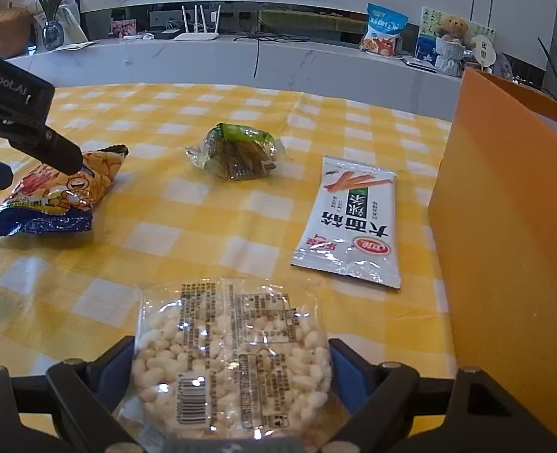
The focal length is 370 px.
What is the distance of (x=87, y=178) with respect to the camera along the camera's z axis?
8.57 inches

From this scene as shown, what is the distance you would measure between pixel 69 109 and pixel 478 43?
67.39 inches

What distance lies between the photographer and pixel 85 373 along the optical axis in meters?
0.086

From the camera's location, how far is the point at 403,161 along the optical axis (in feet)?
1.085

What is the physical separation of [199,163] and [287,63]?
136.6cm

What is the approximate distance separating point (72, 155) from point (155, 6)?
1.890m

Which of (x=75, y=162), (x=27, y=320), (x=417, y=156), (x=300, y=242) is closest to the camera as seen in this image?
(x=27, y=320)

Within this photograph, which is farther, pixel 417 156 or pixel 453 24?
pixel 453 24

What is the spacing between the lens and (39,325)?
0.489 feet

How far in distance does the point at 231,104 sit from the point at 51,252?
288mm

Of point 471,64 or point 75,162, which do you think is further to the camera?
point 471,64

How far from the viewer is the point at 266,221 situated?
0.235 metres

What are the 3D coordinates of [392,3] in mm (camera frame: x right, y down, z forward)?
(552, -1036, 1429)

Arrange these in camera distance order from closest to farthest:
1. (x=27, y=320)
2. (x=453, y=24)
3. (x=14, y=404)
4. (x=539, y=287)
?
(x=14, y=404), (x=539, y=287), (x=27, y=320), (x=453, y=24)

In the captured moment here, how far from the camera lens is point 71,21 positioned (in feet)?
5.185

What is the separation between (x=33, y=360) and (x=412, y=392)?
0.508 feet

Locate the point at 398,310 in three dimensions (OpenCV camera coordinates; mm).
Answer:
(64, 42, 183)

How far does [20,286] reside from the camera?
16.7cm

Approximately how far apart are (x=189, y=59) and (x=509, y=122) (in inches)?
63.71

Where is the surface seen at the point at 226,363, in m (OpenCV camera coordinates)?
(-0.015, 0.041, 0.105)

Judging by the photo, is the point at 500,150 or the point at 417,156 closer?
the point at 500,150

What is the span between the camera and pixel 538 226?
0.114m

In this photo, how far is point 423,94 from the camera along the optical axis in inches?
56.36
